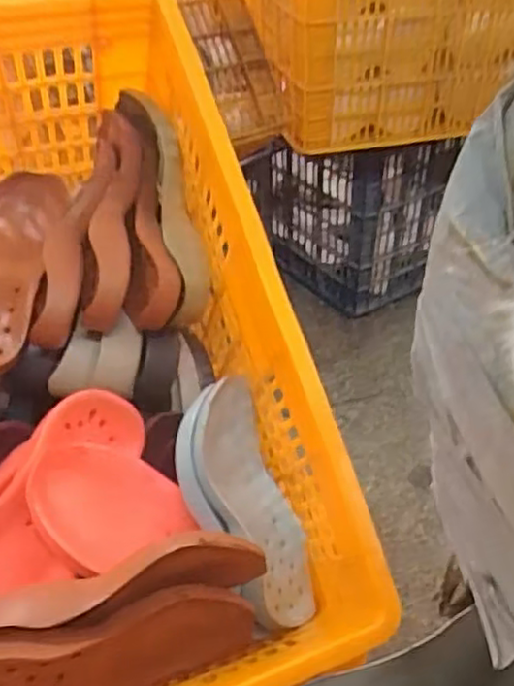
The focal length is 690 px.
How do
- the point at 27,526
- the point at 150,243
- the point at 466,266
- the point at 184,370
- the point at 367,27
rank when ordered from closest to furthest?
the point at 466,266 < the point at 27,526 < the point at 150,243 < the point at 184,370 < the point at 367,27

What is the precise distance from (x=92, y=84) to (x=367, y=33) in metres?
0.606

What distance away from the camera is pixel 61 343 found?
750 millimetres

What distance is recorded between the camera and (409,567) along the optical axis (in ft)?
3.702

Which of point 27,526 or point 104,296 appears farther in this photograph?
point 104,296

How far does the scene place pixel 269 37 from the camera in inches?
57.97

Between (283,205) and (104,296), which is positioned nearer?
(104,296)

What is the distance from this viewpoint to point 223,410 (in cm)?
70.0

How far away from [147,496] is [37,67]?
0.452m

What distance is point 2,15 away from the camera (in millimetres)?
674

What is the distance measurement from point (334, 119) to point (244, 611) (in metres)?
0.977

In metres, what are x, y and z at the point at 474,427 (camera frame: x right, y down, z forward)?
(0.065, 0.025, 0.199)

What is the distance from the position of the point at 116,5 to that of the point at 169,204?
187mm

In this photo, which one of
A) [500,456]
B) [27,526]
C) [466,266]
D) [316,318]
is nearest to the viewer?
[500,456]

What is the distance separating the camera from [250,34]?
1178 mm

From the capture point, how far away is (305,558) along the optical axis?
71.0 centimetres

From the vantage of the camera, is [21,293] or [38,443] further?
[21,293]

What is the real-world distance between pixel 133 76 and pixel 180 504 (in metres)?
0.461

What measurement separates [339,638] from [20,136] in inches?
25.82

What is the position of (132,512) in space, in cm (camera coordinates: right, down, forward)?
(-12.2, 16.9, 67.5)

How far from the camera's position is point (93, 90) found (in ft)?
2.661

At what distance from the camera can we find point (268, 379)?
68.1 centimetres

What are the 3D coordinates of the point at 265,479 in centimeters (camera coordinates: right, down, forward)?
(0.9, 14.6, 71.9)
